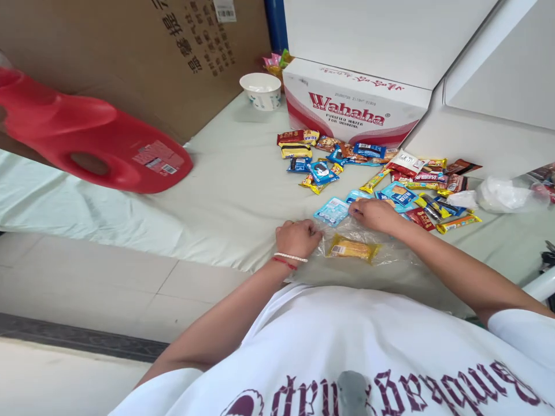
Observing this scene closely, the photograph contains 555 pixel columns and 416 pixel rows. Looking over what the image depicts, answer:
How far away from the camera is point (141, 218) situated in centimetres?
52.9

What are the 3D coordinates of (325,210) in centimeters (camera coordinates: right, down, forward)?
(11.8, 0.9, 44.2)

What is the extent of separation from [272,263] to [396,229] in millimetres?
239

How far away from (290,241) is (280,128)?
48.5cm

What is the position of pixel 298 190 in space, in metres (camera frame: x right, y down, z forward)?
(0.055, -0.061, 0.484)

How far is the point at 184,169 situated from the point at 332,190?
14.47 inches

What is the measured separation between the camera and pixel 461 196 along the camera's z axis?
1.154ft

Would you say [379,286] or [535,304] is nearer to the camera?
[535,304]

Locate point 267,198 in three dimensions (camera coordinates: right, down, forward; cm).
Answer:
(-1.9, -3.3, 49.1)

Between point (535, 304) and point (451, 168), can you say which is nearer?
point (535, 304)

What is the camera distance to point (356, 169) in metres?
0.487

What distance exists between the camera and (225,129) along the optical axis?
619mm

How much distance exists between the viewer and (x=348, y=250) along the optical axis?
36.2 cm

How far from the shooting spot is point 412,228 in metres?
0.271

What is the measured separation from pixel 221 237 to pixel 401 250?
42.1 cm

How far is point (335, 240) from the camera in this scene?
0.395 meters

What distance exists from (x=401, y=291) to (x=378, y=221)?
0.228 m

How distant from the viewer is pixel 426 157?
0.408 metres

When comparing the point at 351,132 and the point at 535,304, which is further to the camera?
the point at 351,132

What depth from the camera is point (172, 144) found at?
0.488 m

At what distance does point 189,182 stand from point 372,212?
0.456 metres
